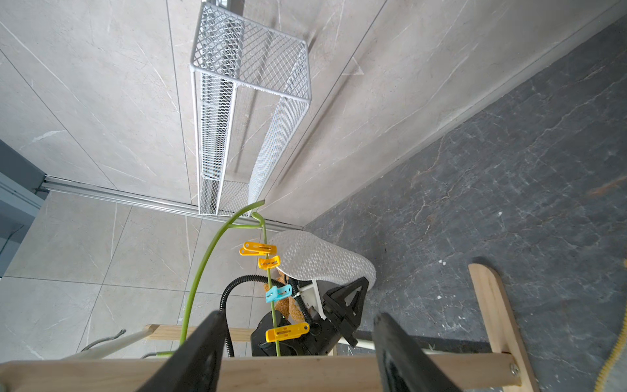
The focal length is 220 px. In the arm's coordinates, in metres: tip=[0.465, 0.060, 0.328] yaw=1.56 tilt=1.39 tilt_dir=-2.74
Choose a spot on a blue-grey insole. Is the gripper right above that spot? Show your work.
Blue-grey insole: at (315, 258)
Spot straight below the gripper: right of the image
Error right in the image ≈ -0.234 m
Error up in the image ≈ 0.141 m
Image right, in the arm's axes = (cos(yaw), sin(yaw)) = (cos(1.56), sin(1.56)) = (0.011, 1.000)
Image up, in the arm's axes = (-sin(yaw), cos(yaw)) = (-1.000, 0.011)
Move = error right · image right + error up · image up = -0.234 · (0.011, 1.000) + 0.141 · (-1.000, 0.011) = (-0.144, -0.232) m
Goal = tip + move = (0.465, 0.060) + (-0.144, -0.232) = (0.321, -0.172) m
Distance to move = √((-0.144)² + (-0.232)²) = 0.273 m
Lined up (within 0.02 m)? 0.273 ≥ 0.02, so no
